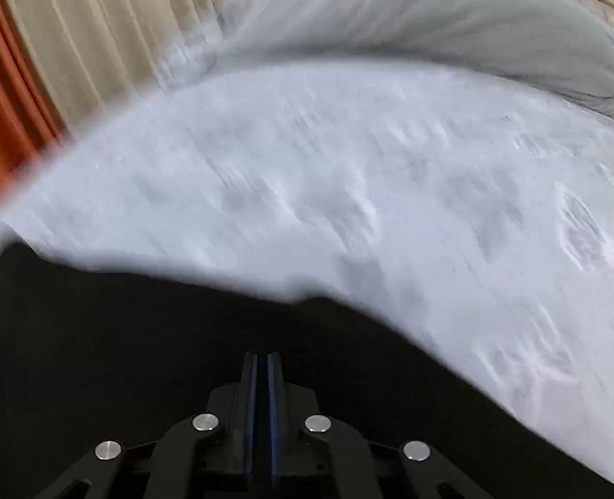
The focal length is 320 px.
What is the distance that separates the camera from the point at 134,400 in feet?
0.38

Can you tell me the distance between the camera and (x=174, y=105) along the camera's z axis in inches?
16.97

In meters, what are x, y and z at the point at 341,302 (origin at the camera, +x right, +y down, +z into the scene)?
(0.016, 0.025, 0.149)

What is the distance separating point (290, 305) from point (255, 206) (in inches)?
3.52

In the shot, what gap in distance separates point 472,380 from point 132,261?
0.687 ft

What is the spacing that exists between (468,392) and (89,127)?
70.6 cm

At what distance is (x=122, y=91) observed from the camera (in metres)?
1.08

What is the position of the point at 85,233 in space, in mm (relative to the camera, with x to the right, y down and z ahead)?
(-191, -18, 228)

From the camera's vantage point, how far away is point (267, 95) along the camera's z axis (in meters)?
0.38

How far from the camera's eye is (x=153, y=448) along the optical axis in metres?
0.06

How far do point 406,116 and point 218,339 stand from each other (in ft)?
0.89

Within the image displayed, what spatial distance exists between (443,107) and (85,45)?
1.34 m

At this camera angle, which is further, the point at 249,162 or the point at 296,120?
the point at 296,120

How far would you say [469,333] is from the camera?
130mm

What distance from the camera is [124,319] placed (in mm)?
148

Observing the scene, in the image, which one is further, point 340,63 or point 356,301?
point 340,63

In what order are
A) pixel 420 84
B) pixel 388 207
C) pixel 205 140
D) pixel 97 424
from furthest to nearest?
pixel 420 84
pixel 205 140
pixel 388 207
pixel 97 424

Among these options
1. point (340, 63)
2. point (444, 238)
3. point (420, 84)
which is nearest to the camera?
point (444, 238)

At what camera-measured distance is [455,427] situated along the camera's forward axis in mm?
98

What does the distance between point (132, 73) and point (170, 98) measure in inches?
37.87

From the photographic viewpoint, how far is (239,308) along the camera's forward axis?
149 millimetres

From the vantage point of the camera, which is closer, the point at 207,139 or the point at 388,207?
the point at 388,207

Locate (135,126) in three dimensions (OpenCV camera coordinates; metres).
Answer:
(-0.247, -0.190, 0.398)
